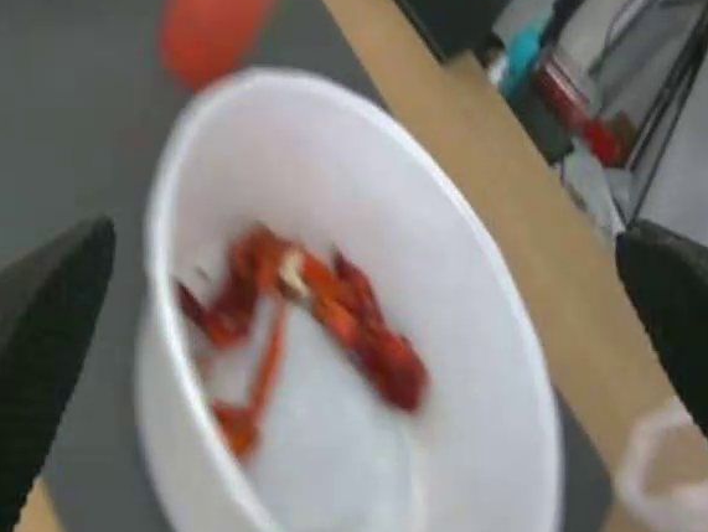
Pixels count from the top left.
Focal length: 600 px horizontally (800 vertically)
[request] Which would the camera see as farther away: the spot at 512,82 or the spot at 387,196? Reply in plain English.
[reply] Between the spot at 512,82 and the spot at 387,196, the object deeper in the scene is the spot at 512,82.
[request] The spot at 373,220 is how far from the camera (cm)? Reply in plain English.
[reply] The spot at 373,220 has a depth from the camera of 39.4 cm.
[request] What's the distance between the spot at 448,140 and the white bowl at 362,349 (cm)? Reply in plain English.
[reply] The real-world distance between the spot at 448,140 and the white bowl at 362,349 is approximately 31.0 cm.
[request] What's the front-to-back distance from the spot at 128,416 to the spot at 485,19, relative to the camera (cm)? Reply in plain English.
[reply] The depth gap between the spot at 128,416 and the farther spot at 485,19 is 38.5 cm.
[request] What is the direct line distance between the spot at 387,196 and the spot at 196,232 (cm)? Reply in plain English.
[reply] Between the spot at 387,196 and the spot at 196,232, the distance is 12.4 cm.
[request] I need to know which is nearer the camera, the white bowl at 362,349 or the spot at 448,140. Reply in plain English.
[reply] Of the white bowl at 362,349 and the spot at 448,140, the one in front from the camera's view is the white bowl at 362,349.
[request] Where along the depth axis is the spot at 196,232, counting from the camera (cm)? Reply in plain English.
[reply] The z-distance from the camera to the spot at 196,232 is 33.8 cm.
